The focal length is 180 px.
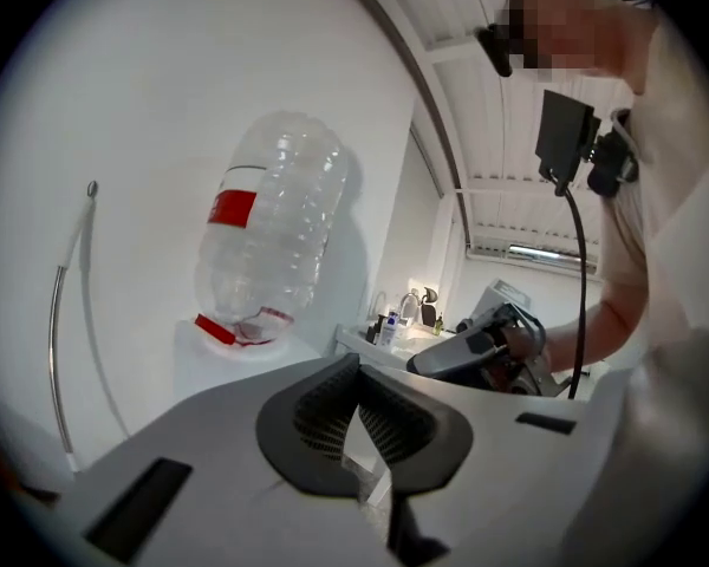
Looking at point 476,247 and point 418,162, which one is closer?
point 418,162

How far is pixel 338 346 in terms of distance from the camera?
79.7cm

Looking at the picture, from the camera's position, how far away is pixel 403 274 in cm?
172.4

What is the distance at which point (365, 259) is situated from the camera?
886 mm

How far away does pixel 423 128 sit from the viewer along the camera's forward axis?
1302mm

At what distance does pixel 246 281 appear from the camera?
260mm

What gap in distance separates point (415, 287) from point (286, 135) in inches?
80.42

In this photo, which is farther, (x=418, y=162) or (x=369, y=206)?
(x=418, y=162)

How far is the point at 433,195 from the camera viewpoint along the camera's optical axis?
2.061m

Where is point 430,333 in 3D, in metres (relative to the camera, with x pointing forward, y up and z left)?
(1.329, -0.402, -0.603)

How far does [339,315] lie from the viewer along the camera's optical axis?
81.5 cm

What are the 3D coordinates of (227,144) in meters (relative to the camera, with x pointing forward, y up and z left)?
(0.330, 0.354, 0.328)

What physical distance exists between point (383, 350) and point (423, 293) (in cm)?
134.8

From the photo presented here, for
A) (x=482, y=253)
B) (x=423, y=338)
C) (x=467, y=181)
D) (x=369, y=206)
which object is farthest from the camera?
(x=482, y=253)

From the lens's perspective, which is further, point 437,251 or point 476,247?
point 476,247

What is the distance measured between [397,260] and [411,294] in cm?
58.8

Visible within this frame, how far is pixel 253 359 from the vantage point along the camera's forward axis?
0.287 metres

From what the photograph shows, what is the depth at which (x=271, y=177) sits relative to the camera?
24.0 cm

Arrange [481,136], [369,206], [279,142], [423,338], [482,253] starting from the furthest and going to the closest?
[482,253] → [481,136] → [423,338] → [369,206] → [279,142]

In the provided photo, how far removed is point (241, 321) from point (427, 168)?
7.465 feet

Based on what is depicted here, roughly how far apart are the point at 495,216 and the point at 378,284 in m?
3.168

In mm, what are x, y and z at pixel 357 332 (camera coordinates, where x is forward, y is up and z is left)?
(833, -234, -14)

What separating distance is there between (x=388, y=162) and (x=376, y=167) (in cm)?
13.1
